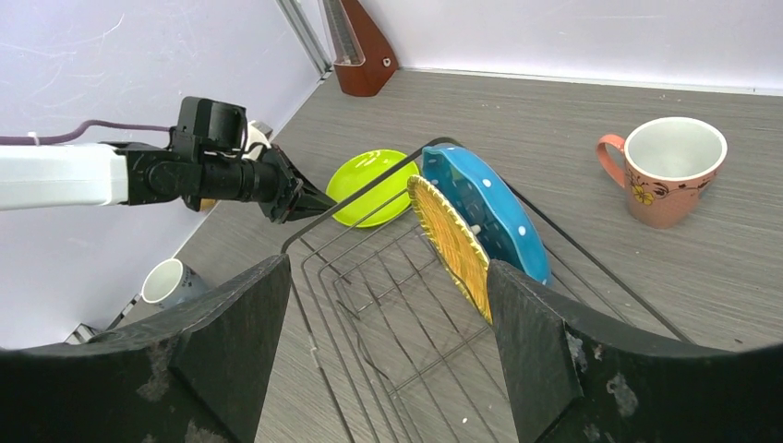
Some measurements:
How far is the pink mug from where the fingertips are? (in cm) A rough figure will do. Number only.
41
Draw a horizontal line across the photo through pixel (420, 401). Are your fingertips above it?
yes
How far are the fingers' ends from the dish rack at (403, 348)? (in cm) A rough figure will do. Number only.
34
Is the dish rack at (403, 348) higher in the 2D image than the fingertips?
no
